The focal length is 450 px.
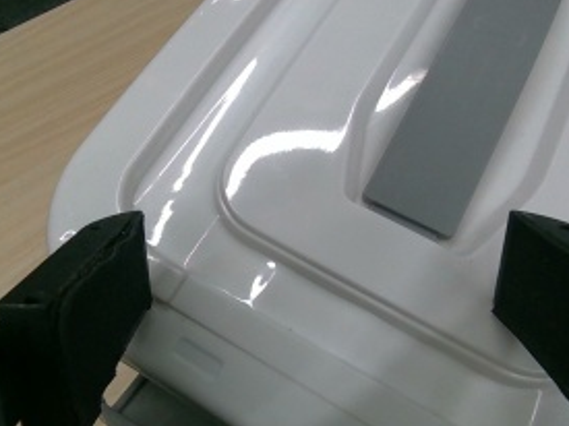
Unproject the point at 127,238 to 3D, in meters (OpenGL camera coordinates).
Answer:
(-0.030, -0.005, -0.086)

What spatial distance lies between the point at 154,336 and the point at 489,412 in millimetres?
73

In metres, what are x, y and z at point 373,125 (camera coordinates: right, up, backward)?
(0.028, 0.028, -0.144)

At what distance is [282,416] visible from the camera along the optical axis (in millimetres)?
91

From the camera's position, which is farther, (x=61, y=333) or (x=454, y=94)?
(x=454, y=94)

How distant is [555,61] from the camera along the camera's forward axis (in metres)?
0.162

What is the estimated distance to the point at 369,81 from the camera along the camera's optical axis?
15.4 centimetres

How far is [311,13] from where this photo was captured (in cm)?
16.7

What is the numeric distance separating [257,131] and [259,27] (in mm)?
46

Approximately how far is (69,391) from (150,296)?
0.032 m

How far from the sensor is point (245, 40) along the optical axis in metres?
0.158

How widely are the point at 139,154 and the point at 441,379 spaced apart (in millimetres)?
94

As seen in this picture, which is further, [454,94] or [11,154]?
[11,154]

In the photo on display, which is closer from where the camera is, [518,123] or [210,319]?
[210,319]

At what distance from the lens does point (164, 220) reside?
0.121 meters

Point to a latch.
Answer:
(176, 410)

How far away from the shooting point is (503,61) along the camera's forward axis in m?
0.155

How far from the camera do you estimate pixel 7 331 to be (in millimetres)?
63
